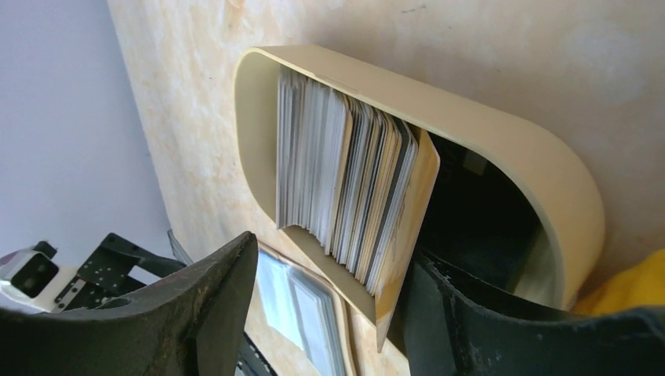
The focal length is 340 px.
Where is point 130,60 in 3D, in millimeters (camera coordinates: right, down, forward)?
(-383, -246, 635)

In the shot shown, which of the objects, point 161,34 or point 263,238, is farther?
point 161,34

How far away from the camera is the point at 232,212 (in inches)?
16.26

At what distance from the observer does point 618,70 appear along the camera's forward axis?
96 mm

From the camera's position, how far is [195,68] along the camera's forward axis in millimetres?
366

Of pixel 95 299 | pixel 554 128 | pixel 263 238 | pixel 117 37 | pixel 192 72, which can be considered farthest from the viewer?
pixel 117 37

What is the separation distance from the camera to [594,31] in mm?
97

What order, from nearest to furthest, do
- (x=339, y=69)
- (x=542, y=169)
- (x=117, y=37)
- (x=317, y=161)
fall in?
(x=542, y=169)
(x=339, y=69)
(x=317, y=161)
(x=117, y=37)

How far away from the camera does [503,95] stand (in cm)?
12.2

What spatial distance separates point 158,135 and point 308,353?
0.499m

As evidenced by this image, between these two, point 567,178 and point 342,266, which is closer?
point 567,178

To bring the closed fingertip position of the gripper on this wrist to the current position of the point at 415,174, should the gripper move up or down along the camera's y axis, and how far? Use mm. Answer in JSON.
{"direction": "up", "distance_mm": 26}

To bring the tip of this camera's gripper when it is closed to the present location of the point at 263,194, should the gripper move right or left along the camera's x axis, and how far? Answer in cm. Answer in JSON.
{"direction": "left", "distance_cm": 4.1}

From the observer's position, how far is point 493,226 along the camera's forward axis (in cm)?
12.4

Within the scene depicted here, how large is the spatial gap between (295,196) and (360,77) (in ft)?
0.250

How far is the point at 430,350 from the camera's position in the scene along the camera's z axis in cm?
9.0

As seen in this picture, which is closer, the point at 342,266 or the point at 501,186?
the point at 501,186

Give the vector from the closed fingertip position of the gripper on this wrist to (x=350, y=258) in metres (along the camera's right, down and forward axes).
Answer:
(0.013, 0.013, 0.015)

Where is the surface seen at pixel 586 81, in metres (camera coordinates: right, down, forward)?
(0.077, -0.033, 0.102)

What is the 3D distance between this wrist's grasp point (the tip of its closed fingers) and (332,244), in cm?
2.5

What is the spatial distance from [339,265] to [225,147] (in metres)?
0.242

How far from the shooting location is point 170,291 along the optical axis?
0.080m

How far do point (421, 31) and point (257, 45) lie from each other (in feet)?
0.483

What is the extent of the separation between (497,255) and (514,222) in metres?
0.016

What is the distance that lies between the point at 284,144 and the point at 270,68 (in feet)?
0.176

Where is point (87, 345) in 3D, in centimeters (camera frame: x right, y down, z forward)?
(-3.4, 2.1, 4.6)

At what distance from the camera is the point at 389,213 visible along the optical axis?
133mm
